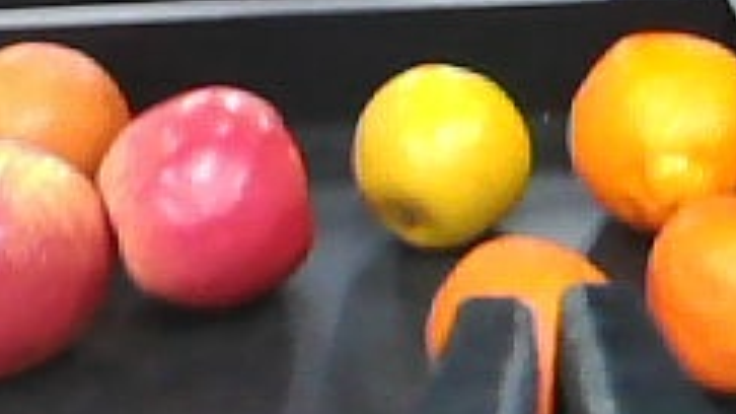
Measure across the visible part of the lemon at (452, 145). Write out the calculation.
True span ≈ 7.9 cm
Edge pixels: (370, 200), (514, 104)
Span in the image = √((514 − 370)² + (200 − 104)²) = 173 px
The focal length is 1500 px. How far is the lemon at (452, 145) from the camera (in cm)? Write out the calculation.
Depth = focal length × true span ÷ span in the image = 1500 × 7.9 ÷ 173 = 68.5 cm
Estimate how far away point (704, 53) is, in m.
0.708
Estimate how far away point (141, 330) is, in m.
0.654
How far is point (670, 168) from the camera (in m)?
0.674
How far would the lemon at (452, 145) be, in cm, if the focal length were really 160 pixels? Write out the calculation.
Depth = focal length × true span ÷ span in the image = 160 × 7.9 ÷ 173 = 7.3 cm
